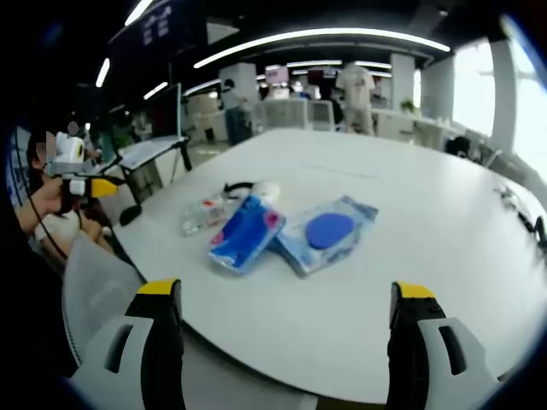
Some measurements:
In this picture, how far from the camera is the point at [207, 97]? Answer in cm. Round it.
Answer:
Along the camera's viewing axis, the point at [207, 97] is 436 centimetres out.
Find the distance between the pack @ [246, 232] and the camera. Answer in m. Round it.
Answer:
Relative to the camera, the pack @ [246, 232] sits at a depth of 0.32 metres.
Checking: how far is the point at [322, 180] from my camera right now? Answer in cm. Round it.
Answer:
Looking through the camera, the point at [322, 180] is about 53 centimetres away.
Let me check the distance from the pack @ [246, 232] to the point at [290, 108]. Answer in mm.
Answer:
In the real scene, the pack @ [246, 232] and the point at [290, 108] are separated by 1550 millimetres, point to point.
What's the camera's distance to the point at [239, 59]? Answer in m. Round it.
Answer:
The distance from the camera to the point at [239, 59] is 4.29 metres.
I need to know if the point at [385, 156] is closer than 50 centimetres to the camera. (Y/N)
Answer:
N
